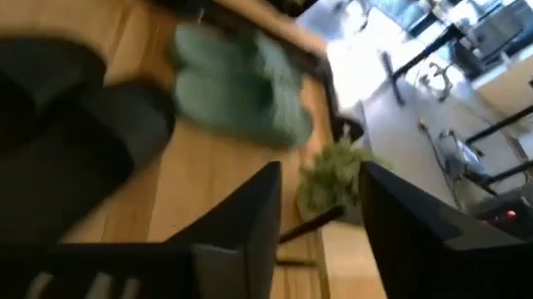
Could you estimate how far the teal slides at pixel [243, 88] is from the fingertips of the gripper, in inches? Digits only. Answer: 17.3
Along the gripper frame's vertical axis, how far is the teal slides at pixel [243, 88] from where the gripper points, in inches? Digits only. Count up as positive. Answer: -3.3
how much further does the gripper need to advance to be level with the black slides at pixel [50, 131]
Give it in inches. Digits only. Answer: 7.6
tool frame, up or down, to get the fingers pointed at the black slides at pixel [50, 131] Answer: down
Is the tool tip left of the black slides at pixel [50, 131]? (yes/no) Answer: no
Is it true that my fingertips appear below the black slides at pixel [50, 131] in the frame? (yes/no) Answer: yes
